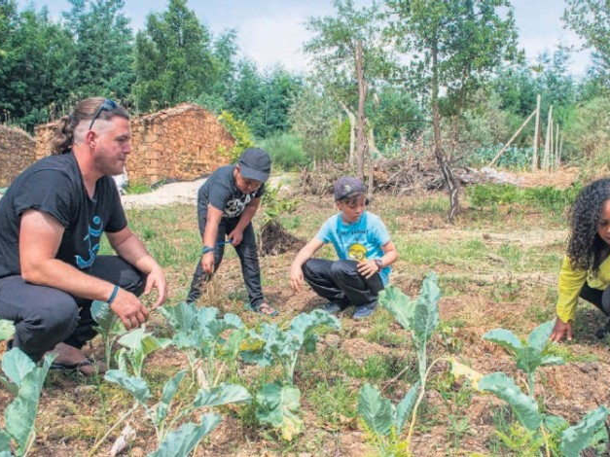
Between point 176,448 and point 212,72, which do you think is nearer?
point 176,448

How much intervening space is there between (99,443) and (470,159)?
1812 centimetres

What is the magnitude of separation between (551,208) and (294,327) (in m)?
8.37

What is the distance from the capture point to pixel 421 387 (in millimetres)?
2429

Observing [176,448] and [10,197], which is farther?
[10,197]

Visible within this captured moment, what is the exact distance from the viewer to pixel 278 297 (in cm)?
489

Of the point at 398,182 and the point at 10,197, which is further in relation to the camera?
the point at 398,182

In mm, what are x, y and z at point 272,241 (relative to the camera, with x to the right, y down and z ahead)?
(-352, 144, 6779)

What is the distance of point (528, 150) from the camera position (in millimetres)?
20969

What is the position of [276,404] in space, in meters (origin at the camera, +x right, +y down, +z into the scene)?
(-0.11, 0.67, 2.34)

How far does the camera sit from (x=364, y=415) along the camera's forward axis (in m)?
1.98

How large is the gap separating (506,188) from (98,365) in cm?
841

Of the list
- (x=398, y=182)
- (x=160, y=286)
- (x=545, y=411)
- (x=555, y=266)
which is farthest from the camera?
(x=398, y=182)

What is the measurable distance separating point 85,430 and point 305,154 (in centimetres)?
2037

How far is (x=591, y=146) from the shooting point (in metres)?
19.8

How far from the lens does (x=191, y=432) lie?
65.6 inches

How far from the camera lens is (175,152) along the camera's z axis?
18.5 meters

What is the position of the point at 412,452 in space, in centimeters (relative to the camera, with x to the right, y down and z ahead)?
(39, 81, 222)

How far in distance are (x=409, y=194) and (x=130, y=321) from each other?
12076mm

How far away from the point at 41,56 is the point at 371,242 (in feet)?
87.3

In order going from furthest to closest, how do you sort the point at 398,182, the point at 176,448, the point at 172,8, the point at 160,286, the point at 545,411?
1. the point at 172,8
2. the point at 398,182
3. the point at 160,286
4. the point at 545,411
5. the point at 176,448

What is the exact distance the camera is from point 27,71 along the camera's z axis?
26673 mm

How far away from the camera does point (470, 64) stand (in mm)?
9537
